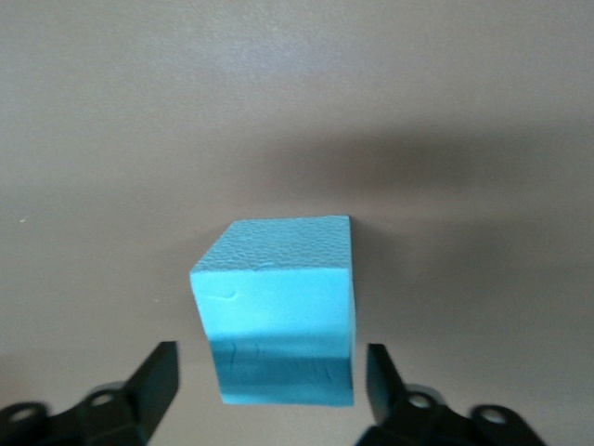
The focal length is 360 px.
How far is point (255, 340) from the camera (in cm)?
14.5
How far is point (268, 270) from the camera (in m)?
0.135
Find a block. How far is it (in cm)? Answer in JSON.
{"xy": [273, 282], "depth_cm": 13.5}
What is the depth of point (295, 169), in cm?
18.1
